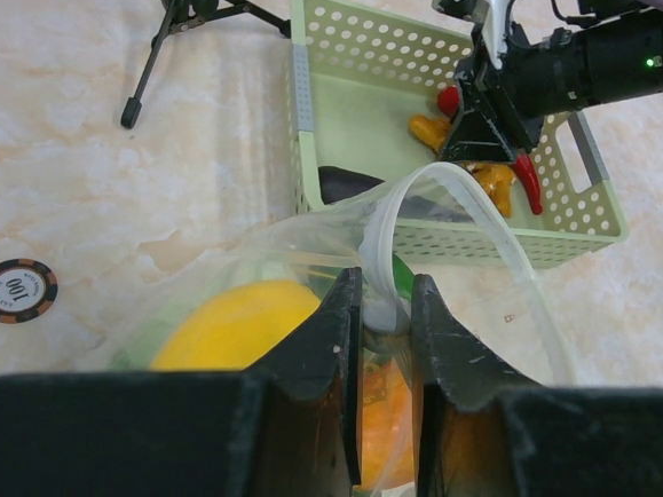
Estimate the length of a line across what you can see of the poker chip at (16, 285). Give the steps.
True size ≈ 3.9 cm
Opposite edges: (16, 259), (16, 323)
Size in the image = 323 - 259 = 64 px
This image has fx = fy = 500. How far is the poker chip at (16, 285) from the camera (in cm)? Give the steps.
Distance from the camera = focal length × true size / size in the image = 500 × 3.9 / 64 = 30.5 cm
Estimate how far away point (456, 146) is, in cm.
43.8
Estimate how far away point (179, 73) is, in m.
0.410
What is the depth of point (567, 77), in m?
0.354
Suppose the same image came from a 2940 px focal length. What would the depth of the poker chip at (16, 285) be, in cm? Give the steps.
Distance from the camera = focal length × true size / size in the image = 2940 × 3.9 / 64 = 179.2 cm
